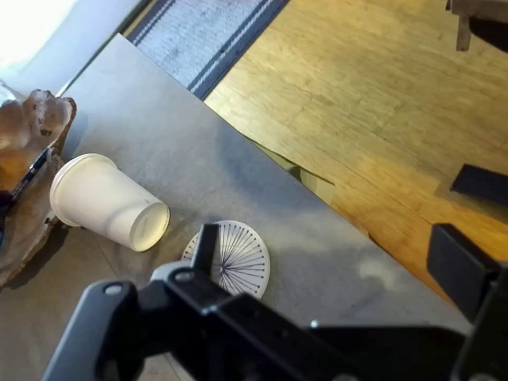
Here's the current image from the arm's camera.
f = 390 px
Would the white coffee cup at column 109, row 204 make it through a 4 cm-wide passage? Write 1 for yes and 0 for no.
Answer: 0
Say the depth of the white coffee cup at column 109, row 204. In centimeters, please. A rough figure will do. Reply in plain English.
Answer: The white coffee cup at column 109, row 204 is at a depth of 41 cm.
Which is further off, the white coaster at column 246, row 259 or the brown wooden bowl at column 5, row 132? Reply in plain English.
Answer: Of the white coaster at column 246, row 259 and the brown wooden bowl at column 5, row 132, the camera is farther from the brown wooden bowl.
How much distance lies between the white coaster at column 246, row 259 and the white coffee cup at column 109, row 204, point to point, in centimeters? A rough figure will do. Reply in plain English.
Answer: The Euclidean distance from the white coaster at column 246, row 259 to the white coffee cup at column 109, row 204 measures 15 cm.
